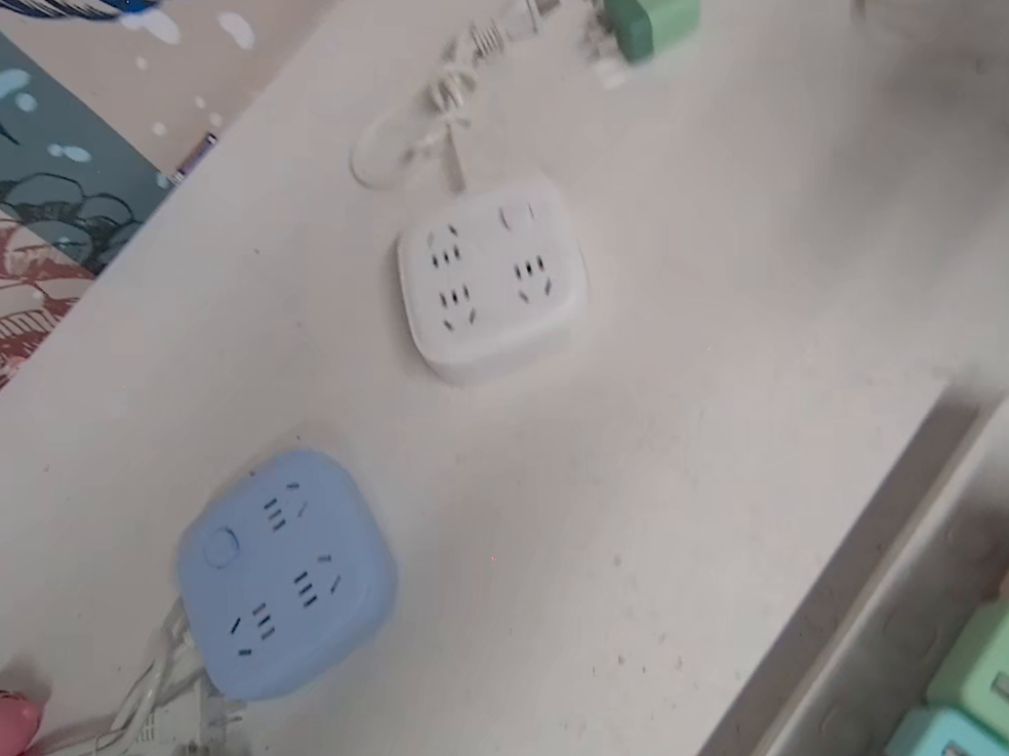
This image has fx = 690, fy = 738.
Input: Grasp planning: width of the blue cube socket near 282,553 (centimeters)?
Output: I'd estimate 10 cm.
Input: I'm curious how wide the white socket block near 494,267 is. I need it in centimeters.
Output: 10 cm wide.
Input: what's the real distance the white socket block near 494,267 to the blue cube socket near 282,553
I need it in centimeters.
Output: About 17 cm.
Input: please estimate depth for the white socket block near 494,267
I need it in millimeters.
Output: About 367 mm.
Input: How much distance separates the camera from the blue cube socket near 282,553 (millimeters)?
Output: Approximately 343 mm.
